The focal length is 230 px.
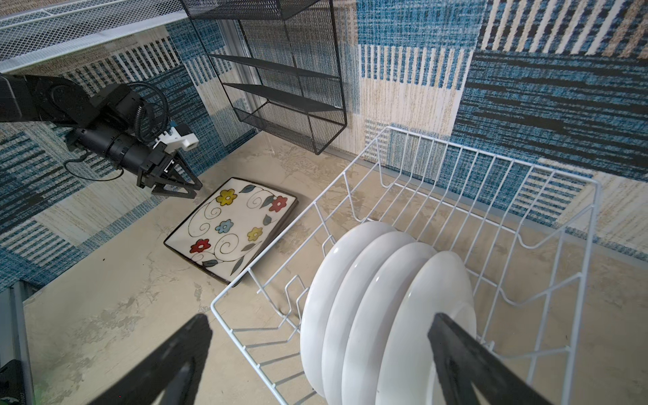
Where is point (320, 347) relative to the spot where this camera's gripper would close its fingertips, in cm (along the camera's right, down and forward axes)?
(0.1, 8.1, 12.2)

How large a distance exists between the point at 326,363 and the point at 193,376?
0.16 metres

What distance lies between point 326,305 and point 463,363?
15.6 centimetres

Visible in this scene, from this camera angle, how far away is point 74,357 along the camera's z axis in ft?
1.29

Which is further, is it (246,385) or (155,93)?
(155,93)

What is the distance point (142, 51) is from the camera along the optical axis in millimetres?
551

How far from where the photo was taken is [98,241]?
61.7 centimetres

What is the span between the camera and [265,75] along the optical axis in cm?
69.1

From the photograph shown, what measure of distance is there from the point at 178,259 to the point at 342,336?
17.25 inches

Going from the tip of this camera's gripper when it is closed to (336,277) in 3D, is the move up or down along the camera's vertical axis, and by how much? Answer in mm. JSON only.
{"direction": "down", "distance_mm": 20}

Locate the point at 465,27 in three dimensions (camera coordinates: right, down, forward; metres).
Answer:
(0.222, -0.246, 0.347)

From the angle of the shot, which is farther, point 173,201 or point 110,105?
point 173,201

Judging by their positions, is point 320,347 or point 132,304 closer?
point 320,347

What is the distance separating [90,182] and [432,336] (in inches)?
30.63

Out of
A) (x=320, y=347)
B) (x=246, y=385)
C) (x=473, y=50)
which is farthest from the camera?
(x=473, y=50)

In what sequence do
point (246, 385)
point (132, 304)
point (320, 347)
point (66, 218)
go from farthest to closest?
point (66, 218)
point (132, 304)
point (246, 385)
point (320, 347)

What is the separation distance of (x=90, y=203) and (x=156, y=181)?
1.079ft

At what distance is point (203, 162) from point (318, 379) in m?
0.73

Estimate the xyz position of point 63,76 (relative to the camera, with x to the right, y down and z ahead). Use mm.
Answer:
(-534, -240, 473)

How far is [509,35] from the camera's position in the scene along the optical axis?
12.67 inches

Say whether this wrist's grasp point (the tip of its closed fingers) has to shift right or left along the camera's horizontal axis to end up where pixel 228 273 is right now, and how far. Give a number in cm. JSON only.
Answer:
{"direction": "left", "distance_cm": 16.2}

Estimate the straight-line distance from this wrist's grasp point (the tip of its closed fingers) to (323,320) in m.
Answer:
0.14

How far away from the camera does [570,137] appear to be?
343mm

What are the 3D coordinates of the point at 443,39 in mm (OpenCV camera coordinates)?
(203, -246, 374)

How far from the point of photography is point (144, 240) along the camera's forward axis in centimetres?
54.8

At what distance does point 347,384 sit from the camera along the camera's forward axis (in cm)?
19.8

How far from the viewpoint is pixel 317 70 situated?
1.881 feet
